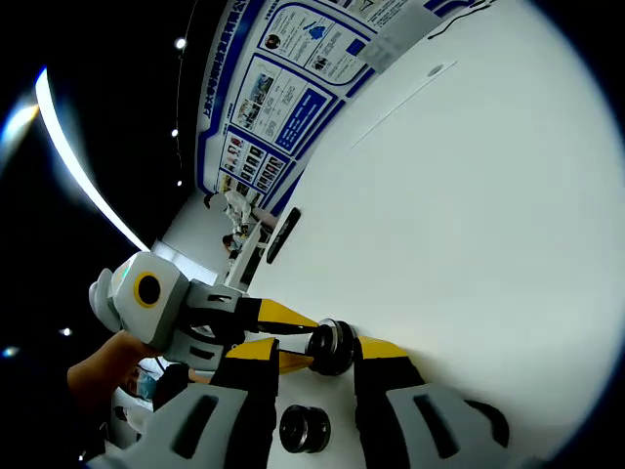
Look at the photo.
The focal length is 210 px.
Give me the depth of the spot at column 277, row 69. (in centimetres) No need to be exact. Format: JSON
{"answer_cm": 160}

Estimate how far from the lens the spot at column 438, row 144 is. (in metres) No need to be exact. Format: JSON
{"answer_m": 0.15}

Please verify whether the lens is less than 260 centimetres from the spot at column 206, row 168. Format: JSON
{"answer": false}

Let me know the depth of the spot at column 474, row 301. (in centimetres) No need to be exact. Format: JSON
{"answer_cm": 8}

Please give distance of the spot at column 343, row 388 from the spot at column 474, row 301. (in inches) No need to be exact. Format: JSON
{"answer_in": 4}

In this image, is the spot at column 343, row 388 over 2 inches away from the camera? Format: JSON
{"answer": true}

